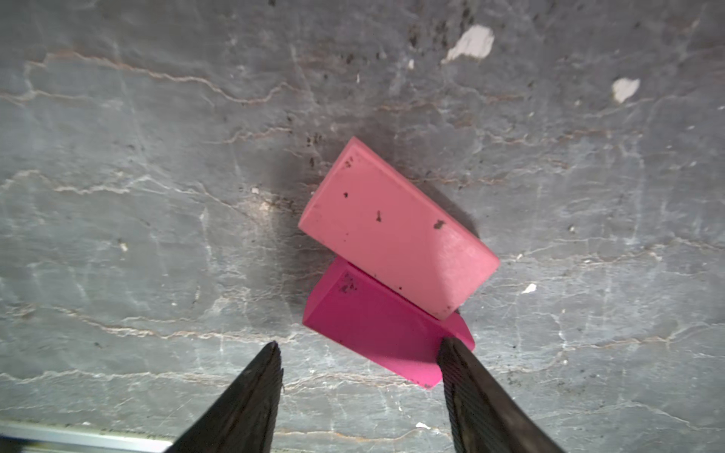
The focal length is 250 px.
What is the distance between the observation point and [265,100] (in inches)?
2.94

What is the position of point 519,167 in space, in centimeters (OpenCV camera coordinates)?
(5.4, -1.6, 8.6)

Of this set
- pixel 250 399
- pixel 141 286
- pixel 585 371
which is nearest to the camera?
pixel 250 399

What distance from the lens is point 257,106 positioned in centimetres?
7.5

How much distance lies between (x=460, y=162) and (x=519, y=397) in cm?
12.5

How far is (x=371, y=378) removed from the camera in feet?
0.395

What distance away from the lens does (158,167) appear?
0.080 meters

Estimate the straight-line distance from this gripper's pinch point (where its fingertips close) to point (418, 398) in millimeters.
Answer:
55

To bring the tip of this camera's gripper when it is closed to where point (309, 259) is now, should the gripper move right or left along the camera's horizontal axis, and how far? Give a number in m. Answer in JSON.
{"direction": "left", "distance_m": 0.020}

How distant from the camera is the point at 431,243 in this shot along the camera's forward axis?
77 mm

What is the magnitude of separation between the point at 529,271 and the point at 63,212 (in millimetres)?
170

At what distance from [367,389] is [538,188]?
11.2 cm

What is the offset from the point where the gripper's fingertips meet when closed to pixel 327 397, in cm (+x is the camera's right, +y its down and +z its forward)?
(-1.7, 3.2, 2.8)

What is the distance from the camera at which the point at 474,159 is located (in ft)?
0.277

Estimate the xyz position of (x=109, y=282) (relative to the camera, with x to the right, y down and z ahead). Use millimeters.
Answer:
(-94, 23, 94)

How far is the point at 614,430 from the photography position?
14.7 centimetres

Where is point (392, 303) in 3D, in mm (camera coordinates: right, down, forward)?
(10, 27, 83)

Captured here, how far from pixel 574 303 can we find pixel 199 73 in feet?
0.530

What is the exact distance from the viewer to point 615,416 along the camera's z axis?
14.2 cm

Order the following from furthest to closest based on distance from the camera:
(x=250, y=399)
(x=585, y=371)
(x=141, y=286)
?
(x=585, y=371), (x=141, y=286), (x=250, y=399)

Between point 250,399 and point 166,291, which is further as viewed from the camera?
point 166,291

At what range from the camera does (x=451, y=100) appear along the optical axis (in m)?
0.077

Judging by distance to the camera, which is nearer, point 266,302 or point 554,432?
point 266,302

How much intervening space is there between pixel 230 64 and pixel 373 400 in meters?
0.144

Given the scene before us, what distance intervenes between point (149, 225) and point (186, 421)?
0.100m

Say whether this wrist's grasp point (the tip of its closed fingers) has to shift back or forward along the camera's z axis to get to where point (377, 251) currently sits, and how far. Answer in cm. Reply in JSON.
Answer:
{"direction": "back", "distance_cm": 1.7}

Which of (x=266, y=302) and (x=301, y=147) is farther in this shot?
(x=266, y=302)
